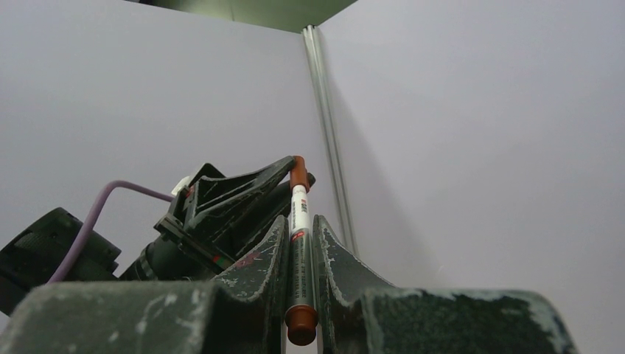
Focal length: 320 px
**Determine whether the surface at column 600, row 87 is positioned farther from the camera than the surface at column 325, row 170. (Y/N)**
N

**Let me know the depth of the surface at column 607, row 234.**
I'd estimate 0.525 meters.

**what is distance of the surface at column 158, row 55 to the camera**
I'd estimate 0.690 meters.

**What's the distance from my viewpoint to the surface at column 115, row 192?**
About 0.591 meters.

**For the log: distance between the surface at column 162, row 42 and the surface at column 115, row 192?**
Best guess: 0.347 meters.

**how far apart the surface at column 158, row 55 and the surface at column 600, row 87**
It comes to 0.832 meters.

